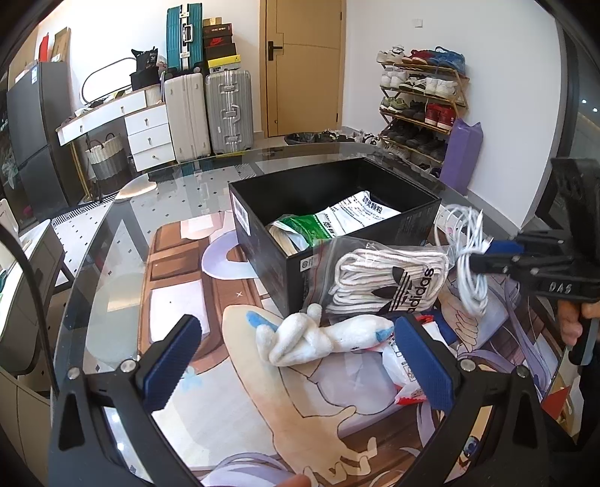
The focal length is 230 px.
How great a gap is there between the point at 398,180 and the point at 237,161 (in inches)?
14.32

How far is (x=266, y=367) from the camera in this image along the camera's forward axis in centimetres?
14.9

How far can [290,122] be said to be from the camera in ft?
7.133

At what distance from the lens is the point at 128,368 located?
0.185 ft

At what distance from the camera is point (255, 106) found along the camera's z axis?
6.326 ft

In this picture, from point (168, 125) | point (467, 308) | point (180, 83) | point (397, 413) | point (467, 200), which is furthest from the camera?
point (168, 125)

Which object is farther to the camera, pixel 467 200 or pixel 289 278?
pixel 467 200

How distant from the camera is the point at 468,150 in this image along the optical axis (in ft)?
3.320

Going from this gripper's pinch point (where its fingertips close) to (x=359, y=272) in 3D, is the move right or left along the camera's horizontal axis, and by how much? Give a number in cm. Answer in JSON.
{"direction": "right", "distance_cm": 3.9}

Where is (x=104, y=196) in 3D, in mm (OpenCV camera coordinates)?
(-1620, -441, 1363)

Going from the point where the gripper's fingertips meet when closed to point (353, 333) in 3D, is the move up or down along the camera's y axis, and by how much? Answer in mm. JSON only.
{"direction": "down", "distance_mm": 20}

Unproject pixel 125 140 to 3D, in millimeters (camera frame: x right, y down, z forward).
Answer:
(-1442, -906, 1350)

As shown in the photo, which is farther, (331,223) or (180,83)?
(180,83)

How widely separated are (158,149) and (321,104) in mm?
1720

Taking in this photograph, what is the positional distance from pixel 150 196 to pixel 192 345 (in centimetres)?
38.1

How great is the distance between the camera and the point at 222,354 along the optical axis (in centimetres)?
15.5

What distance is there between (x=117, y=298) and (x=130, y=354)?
77 mm

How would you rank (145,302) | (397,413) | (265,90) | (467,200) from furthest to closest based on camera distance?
(265,90), (467,200), (145,302), (397,413)

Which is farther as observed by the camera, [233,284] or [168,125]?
[168,125]

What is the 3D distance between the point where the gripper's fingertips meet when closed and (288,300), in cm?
2.3

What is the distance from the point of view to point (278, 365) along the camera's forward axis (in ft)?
0.441

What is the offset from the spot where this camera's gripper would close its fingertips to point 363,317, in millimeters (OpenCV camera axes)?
(43, 11, 15)

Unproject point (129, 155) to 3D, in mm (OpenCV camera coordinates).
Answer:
(-1413, -777, 1412)

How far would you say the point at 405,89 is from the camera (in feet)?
3.848

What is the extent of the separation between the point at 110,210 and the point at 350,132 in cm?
225.2

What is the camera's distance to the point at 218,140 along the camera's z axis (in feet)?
5.169

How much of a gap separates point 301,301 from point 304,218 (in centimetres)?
9.1
